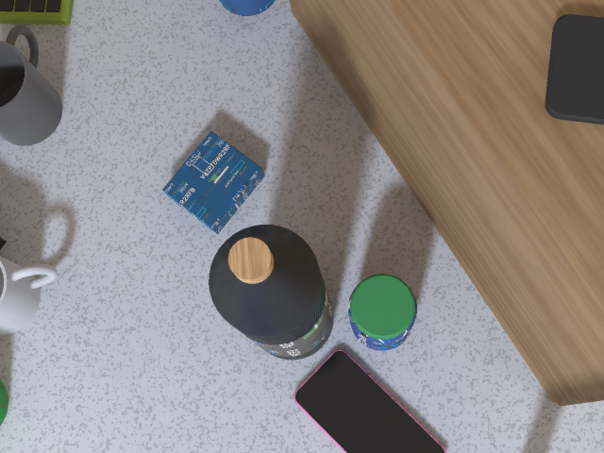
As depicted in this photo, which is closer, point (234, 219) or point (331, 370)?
point (331, 370)

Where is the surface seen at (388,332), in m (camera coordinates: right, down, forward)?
(0.079, 0.098, 0.763)

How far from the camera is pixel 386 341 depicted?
78.0 centimetres

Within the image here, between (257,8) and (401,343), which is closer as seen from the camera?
(401,343)

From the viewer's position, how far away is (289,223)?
2.956 ft

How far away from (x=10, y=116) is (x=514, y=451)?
62.0 cm

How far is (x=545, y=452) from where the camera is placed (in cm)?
82.3

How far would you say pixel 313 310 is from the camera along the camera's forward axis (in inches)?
26.02

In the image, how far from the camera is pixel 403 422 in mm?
833

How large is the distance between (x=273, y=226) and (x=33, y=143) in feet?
1.361

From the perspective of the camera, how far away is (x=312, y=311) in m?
0.661

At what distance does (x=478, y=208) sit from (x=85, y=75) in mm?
510

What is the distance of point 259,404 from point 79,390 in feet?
0.627

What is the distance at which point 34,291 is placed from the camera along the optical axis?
35.05 inches

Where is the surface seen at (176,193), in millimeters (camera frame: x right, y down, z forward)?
(-134, -35, 889)

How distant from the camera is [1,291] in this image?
2.971 ft
